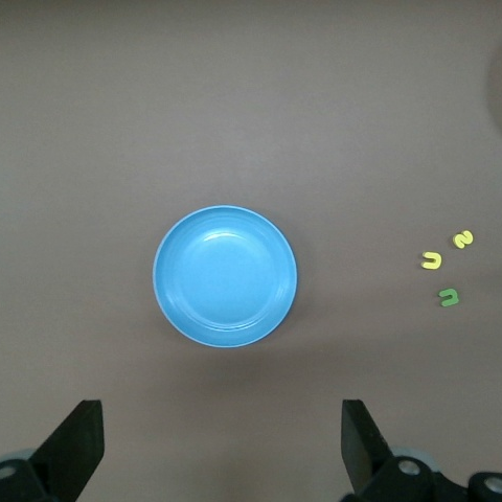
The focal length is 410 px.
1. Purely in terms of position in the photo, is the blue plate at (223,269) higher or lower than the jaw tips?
higher
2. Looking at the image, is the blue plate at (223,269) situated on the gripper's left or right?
left
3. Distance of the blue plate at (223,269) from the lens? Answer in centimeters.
57.2 centimetres
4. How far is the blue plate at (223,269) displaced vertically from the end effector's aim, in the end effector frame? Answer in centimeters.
up: 0.7 centimetres
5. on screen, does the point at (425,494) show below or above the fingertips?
below
